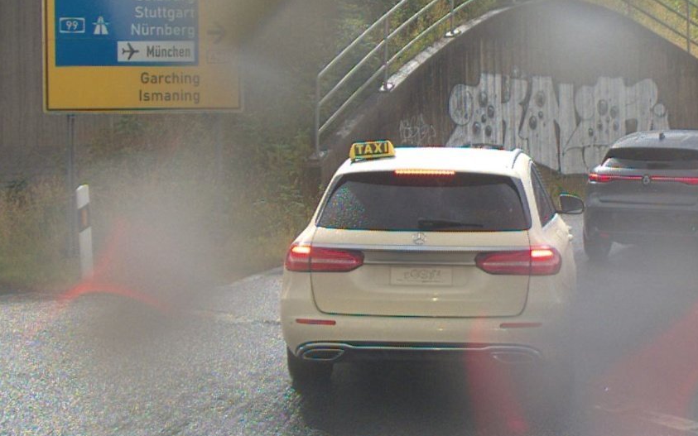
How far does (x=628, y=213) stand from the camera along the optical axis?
50.0 feet

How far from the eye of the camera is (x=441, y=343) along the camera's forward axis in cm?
754

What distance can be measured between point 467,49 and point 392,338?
1719 centimetres

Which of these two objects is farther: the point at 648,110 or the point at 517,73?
the point at 648,110

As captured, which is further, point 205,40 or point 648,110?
point 648,110

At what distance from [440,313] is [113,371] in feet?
8.83

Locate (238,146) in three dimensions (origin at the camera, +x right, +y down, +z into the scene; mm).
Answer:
(-1757, -1101, 21842)

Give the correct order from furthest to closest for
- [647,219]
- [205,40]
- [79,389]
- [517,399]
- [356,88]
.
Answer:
[356,88], [205,40], [647,219], [79,389], [517,399]

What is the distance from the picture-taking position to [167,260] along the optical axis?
48.1ft

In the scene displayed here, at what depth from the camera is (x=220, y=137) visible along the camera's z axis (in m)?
22.9

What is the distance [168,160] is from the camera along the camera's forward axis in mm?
21736

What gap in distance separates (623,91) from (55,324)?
18.2m

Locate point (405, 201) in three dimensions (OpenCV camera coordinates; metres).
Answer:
(0.32, -0.09, 7.72)

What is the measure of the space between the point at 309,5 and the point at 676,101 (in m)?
8.19

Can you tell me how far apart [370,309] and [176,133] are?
1557 cm

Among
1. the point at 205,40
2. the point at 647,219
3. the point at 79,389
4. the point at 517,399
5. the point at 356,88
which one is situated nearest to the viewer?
the point at 517,399

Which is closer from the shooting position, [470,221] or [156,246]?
[470,221]

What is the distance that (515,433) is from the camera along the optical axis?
7464 millimetres

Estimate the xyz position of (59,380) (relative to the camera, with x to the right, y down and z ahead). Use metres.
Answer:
(-1.84, 0.99, 8.98)

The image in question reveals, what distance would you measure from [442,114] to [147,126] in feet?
17.0

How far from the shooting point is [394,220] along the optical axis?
25.0 feet

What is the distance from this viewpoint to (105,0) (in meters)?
18.1

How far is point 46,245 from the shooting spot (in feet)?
61.8
